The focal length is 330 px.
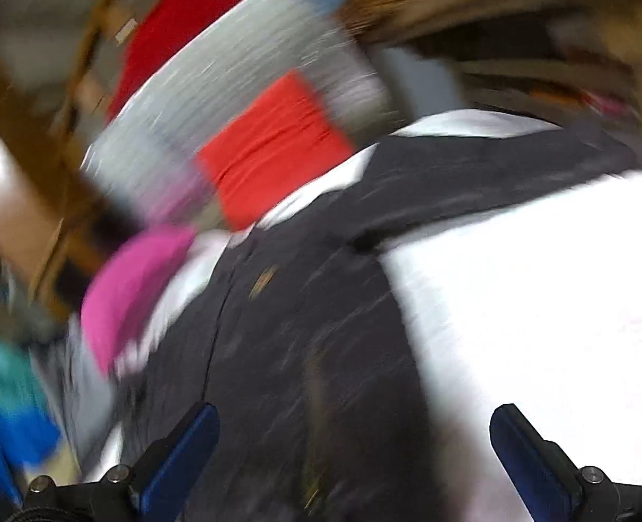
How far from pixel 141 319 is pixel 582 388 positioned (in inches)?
33.64

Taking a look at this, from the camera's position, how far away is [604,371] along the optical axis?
0.401 ft

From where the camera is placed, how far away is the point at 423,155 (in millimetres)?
339

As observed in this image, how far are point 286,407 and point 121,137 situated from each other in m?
1.15

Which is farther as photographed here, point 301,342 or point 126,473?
point 301,342

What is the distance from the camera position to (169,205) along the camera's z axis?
1124 mm

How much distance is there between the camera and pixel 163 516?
0.06 metres

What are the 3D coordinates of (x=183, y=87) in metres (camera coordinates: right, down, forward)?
(-0.458, -0.583, 0.899)

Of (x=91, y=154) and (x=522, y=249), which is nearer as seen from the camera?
(x=522, y=249)

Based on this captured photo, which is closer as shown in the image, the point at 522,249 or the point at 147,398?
the point at 522,249

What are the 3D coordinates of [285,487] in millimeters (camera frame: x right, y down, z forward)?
(-27, 145, 173)

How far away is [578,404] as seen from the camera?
0.398ft

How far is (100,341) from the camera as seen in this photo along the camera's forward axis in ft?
2.01

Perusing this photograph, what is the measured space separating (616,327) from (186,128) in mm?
1166

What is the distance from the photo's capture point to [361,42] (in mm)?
877

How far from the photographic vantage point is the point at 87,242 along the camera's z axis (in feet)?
3.08

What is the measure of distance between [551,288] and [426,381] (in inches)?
4.37
